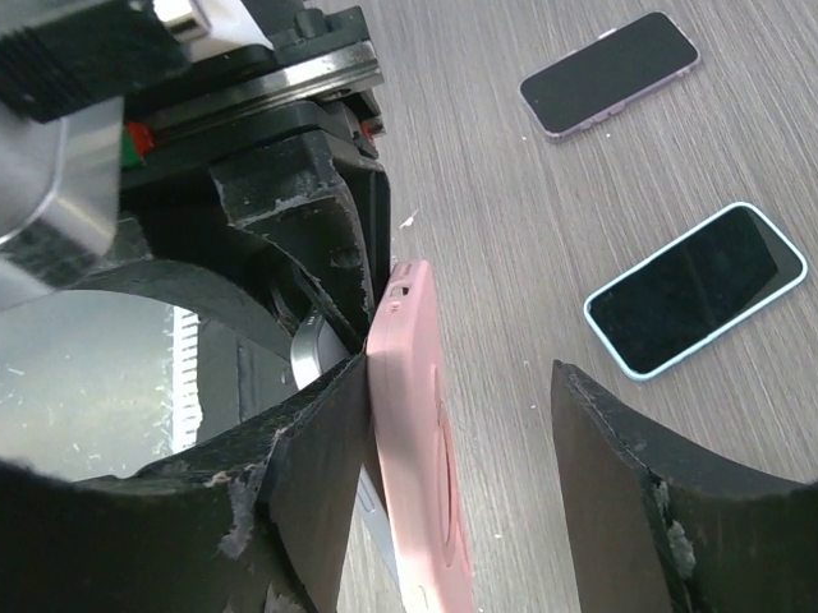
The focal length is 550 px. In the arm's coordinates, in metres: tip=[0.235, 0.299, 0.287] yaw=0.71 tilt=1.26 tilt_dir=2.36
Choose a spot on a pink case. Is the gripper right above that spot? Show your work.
Pink case: pixel (416, 447)
Spot straight below the gripper: (458, 370)
Error right in the picture ≈ -0.011 m
Error up in the picture ≈ -0.021 m
Picture right, in the arm's axes = (cos(yaw), sin(yaw)) = (cos(0.71), sin(0.71)) = (0.758, 0.652)
Picture up, in the arm's axes = (-sin(yaw), cos(yaw)) = (-0.652, 0.758)
Move = error right × picture right + error up × picture up = -0.011 × (0.758, 0.652) + (-0.021) × (-0.652, 0.758) = (0.005, -0.023) m
New position = tip + move = (0.235, 0.299) + (0.005, -0.023) = (0.240, 0.276) m
Length of the move = √(0.005² + (-0.023)²) = 0.024 m
Lined up (within 0.02 m)? 0.024 ≥ 0.02, so no
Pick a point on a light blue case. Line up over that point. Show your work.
Light blue case: pixel (634, 376)
Spot straight below the gripper: (458, 370)
Error right in the picture ≈ 0.065 m
Error up in the picture ≈ 0.059 m
Picture right, in the arm's axes = (cos(yaw), sin(yaw)) = (cos(0.71), sin(0.71)) = (0.758, 0.652)
Picture up, in the arm's axes = (-sin(yaw), cos(yaw)) = (-0.652, 0.758)
Move = error right × picture right + error up × picture up = 0.065 × (0.758, 0.652) + 0.059 × (-0.652, 0.758) = (0.011, 0.087) m
New position = tip + move = (0.235, 0.299) + (0.011, 0.087) = (0.246, 0.386) m
Length of the move = √(0.011² + 0.087²) = 0.088 m
Already lined up (within 0.02 m)? 0.088 ≥ 0.02, so no
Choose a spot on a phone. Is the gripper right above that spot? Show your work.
Phone: pixel (690, 293)
Spot straight below the gripper: (458, 370)
Error right in the picture ≈ 0.111 m
Error up in the picture ≈ 0.118 m
Picture right, in the arm's axes = (cos(yaw), sin(yaw)) = (cos(0.71), sin(0.71)) = (0.758, 0.652)
Picture up, in the arm's axes = (-sin(yaw), cos(yaw)) = (-0.652, 0.758)
Move = error right × picture right + error up × picture up = 0.111 × (0.758, 0.652) + 0.118 × (-0.652, 0.758) = (0.007, 0.162) m
New position = tip + move = (0.235, 0.299) + (0.007, 0.162) = (0.242, 0.461) m
Length of the move = √(0.007² + 0.162²) = 0.162 m
Lined up (within 0.02 m)? 0.162 ≥ 0.02, so no
